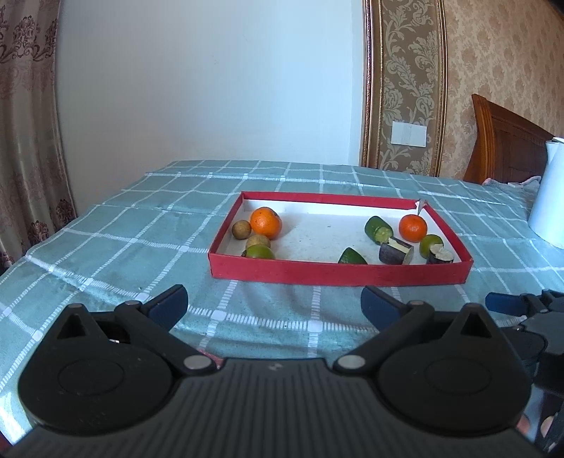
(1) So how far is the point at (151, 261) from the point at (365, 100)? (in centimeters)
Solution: About 84.2 centimeters
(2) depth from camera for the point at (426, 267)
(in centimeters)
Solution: About 24.5 centimeters
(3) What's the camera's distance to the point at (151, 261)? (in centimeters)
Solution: About 30.4 centimeters
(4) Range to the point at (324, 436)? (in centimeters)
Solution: About 3.7 centimeters
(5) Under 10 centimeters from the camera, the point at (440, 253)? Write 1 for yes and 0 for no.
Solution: 0
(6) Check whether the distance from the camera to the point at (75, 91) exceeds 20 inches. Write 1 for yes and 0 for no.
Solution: 1
